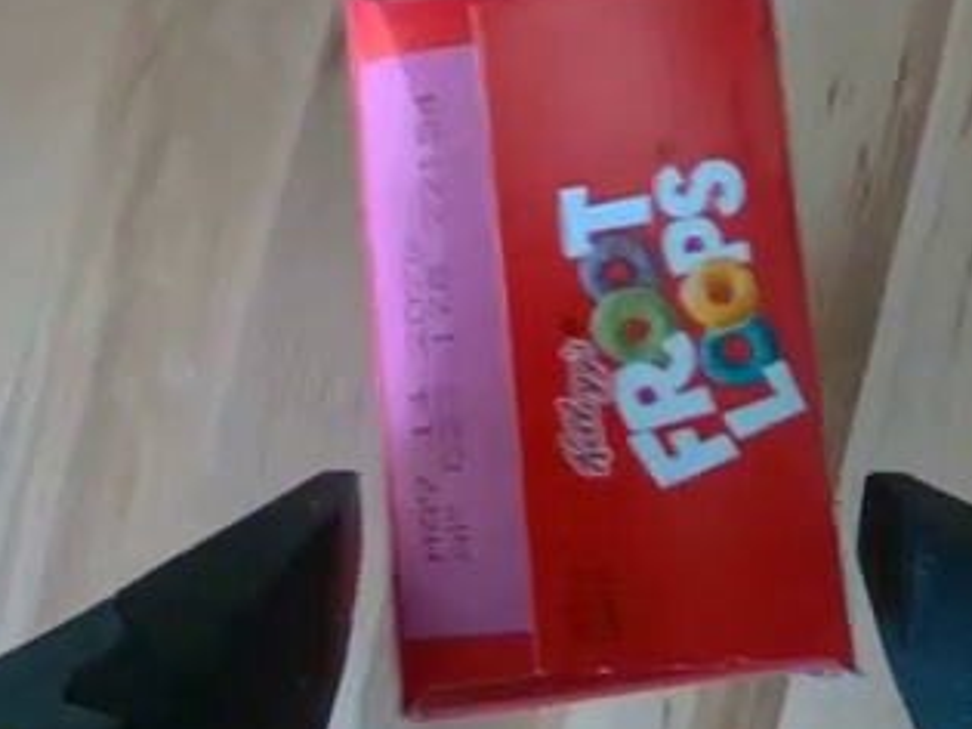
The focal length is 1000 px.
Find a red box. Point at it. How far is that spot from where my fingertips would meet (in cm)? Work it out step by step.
Where the fingertips would meet: pixel (627, 523), depth ≈ 11.0 cm
Red box: pixel (600, 390), depth ≈ 9.3 cm
Forward = object depth − fingertip depth = 9.3 − 11.0 = -1.7 cm
Right of the fingertips ≈ -0.4 cm
Down from the fingertips ≈ -1.5 cm
Straight-line distance = √(forward² + right² + down²) = √((-1.7)² + (-0.4)² + (-1.5)²) = 2.3 cm
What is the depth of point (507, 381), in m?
0.093
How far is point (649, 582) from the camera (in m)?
0.092
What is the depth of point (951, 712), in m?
0.088
